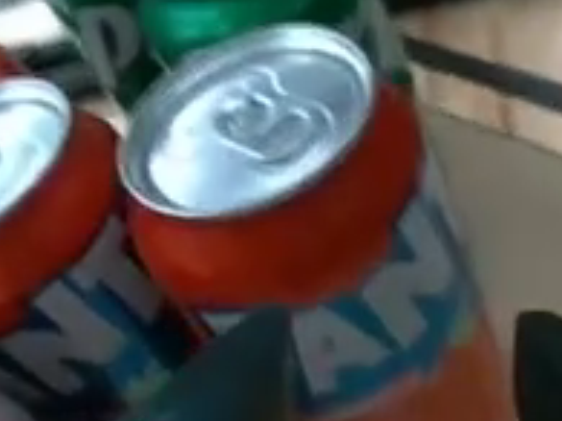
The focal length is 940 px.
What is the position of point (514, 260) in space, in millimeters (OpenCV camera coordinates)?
(73, 16, 290)

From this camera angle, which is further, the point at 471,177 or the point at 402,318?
the point at 471,177

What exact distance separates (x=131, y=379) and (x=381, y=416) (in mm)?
59

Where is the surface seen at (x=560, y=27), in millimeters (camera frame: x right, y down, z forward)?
(176, -115, 577)

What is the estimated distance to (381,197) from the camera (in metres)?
0.17

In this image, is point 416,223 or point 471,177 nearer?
point 416,223

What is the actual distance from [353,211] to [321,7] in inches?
3.19

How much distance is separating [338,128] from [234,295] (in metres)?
0.04

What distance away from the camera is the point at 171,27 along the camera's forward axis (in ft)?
0.78

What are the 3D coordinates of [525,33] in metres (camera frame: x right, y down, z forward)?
(0.156, -0.113, 0.586)

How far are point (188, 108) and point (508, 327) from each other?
0.13 meters

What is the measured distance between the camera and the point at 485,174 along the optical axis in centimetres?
31.8

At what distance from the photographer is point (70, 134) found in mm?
202

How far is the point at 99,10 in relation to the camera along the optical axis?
0.954 ft

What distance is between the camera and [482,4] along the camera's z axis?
2.032 feet

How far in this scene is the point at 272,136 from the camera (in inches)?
7.01

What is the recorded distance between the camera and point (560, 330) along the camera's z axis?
0.10m

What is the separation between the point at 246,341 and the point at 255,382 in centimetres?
1.1

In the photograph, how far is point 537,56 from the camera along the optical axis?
0.57 meters

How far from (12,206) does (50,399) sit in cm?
5.2
